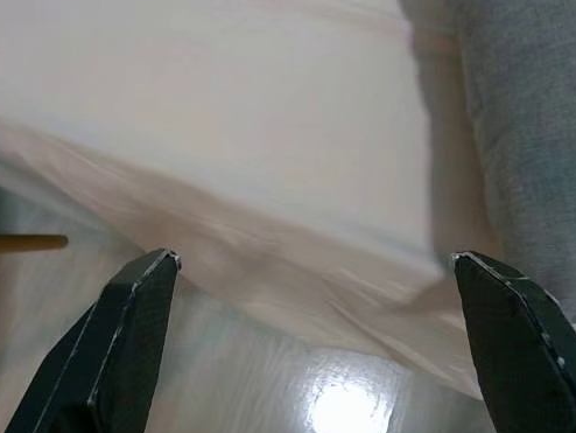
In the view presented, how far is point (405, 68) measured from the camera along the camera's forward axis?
0.319 metres

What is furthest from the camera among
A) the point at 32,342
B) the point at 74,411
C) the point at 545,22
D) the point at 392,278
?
the point at 32,342

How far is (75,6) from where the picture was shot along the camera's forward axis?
0.357 m

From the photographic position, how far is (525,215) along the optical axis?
0.725 feet

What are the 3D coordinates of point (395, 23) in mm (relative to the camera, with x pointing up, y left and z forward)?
(136, -76, 330)

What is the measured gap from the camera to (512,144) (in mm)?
234

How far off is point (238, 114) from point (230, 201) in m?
0.060

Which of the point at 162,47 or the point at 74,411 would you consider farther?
the point at 162,47

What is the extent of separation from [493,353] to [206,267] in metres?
0.319

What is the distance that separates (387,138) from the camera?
30.8cm

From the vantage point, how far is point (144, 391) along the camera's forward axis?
86 millimetres

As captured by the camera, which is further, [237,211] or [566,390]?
[237,211]

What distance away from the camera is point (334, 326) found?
0.407 meters

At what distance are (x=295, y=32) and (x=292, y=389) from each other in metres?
0.540

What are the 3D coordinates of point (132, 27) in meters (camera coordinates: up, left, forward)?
(0.141, 0.116, 0.348)

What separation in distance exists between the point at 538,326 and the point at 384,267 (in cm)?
22.0

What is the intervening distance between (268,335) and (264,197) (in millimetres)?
462

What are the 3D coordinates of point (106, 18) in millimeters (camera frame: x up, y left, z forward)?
(150, 137, 352)

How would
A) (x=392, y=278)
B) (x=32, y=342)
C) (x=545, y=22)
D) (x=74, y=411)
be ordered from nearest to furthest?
(x=74, y=411)
(x=545, y=22)
(x=392, y=278)
(x=32, y=342)

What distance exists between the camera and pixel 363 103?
317mm

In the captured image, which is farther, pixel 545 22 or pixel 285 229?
pixel 285 229

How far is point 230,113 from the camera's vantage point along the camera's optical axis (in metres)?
0.324

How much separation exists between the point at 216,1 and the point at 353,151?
15.8 cm
